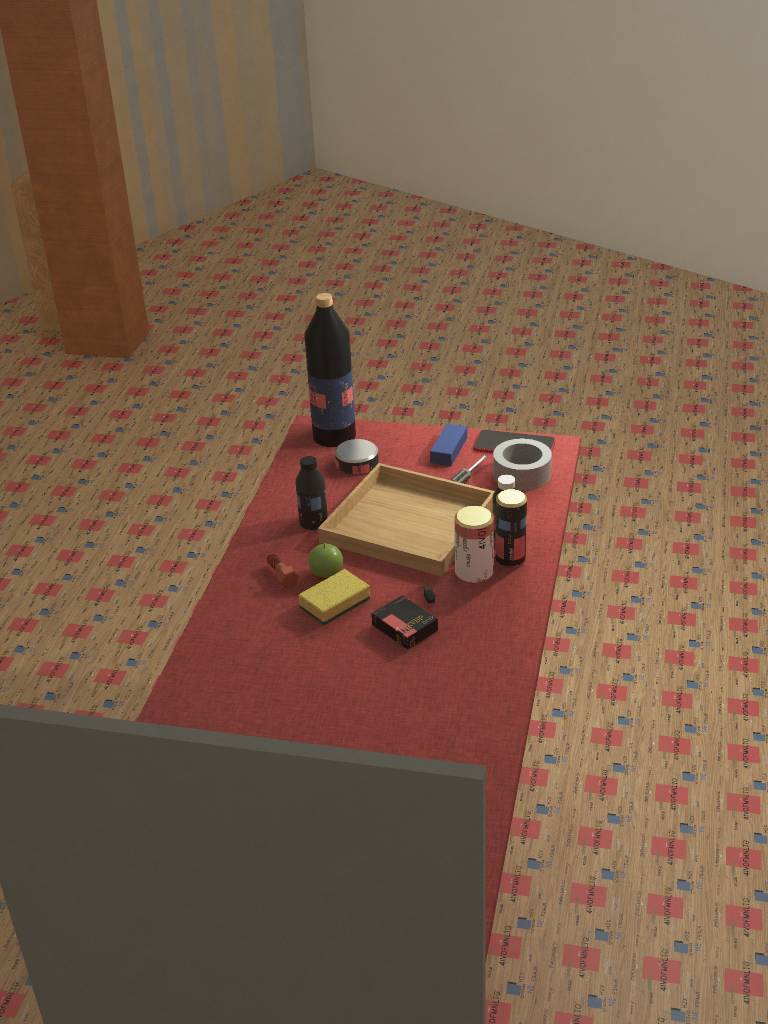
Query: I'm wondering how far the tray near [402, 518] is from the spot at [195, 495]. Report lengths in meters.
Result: 1.6 metres.
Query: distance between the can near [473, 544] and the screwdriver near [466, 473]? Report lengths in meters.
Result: 0.3 metres.
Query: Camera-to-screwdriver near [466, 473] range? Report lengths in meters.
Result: 2.5 metres.
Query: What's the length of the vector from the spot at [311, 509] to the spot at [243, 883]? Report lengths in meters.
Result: 1.0 metres.
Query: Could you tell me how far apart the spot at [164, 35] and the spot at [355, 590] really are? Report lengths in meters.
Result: 3.7 metres.
